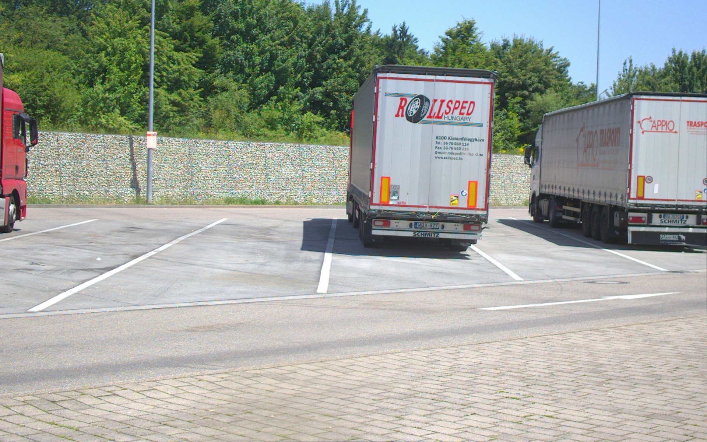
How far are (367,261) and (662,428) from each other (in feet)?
56.9

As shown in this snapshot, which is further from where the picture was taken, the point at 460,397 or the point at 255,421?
the point at 460,397

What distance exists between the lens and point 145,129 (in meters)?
51.8

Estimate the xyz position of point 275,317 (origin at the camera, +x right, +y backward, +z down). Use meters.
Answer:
(-0.90, -15.12, 1.20)

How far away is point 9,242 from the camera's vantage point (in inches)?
1035

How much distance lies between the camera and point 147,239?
28561mm

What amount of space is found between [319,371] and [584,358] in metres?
2.54

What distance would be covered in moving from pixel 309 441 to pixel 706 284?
16.0 m

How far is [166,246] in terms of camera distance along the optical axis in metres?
26.7

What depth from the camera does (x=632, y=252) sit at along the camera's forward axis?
30973 millimetres

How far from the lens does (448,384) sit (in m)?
9.22

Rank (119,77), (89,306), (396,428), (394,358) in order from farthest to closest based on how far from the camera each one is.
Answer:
(119,77) → (89,306) → (394,358) → (396,428)

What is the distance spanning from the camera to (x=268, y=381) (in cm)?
889

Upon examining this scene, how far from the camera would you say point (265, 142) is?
52820 mm

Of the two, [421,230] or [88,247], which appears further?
[421,230]

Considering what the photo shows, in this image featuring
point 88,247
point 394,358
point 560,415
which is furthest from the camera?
point 88,247

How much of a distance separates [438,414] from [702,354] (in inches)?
161

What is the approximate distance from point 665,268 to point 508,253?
12.2 feet

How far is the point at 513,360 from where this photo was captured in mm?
10442

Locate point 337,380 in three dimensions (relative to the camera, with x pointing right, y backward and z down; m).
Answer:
(-0.10, -9.21, 1.19)

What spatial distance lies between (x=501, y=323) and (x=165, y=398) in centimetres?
683

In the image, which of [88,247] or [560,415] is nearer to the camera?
[560,415]

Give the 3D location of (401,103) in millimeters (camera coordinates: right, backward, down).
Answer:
(1057, -26527, -2360)
